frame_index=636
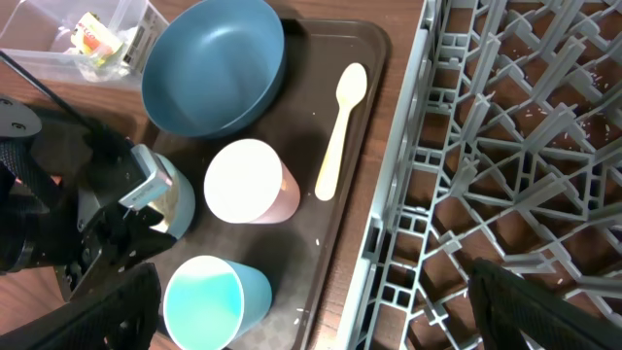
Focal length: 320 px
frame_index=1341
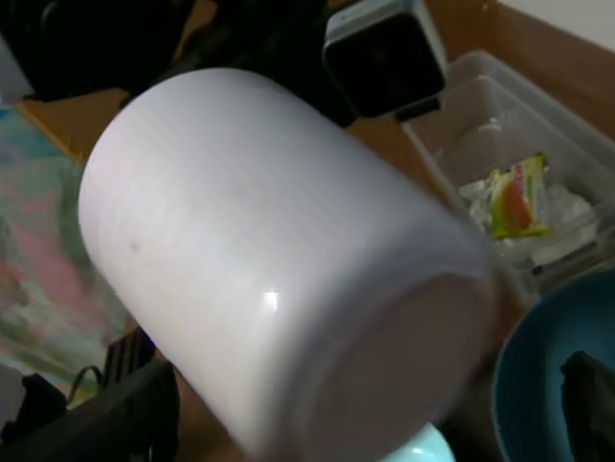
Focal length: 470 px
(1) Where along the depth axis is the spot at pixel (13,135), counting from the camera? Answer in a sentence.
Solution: The depth of the spot at pixel (13,135) is 0.867 meters.
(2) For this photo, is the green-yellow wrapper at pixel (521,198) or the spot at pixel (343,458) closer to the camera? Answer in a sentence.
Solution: Checking the green-yellow wrapper at pixel (521,198) against the spot at pixel (343,458), the one with less depth is the spot at pixel (343,458).
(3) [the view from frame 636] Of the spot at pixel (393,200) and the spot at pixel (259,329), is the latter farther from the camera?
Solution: Yes.
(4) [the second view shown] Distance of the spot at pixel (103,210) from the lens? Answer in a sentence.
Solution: From where the picture was taken, the spot at pixel (103,210) is about 0.109 meters away.
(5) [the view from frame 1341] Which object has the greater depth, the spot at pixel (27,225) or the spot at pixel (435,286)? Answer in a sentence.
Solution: Given the spot at pixel (27,225) and the spot at pixel (435,286), the farther one from the lens is the spot at pixel (27,225).
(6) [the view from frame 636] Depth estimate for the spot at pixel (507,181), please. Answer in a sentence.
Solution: The picture puts the spot at pixel (507,181) at a depth of 0.287 meters.
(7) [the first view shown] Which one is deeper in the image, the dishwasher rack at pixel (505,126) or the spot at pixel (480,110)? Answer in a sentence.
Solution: Of the spot at pixel (480,110) and the dishwasher rack at pixel (505,126), the one farther from the camera is the dishwasher rack at pixel (505,126).
